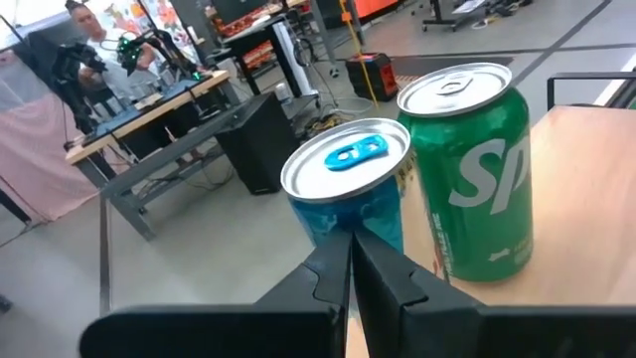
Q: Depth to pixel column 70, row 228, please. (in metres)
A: 3.290 metres
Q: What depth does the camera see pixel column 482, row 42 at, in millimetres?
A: 3126 millimetres
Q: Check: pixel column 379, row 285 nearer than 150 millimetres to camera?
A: Yes
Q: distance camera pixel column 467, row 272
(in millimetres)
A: 194 millimetres
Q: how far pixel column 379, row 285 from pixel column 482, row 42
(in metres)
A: 3.705 metres
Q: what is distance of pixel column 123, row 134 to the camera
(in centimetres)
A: 218.2 centimetres
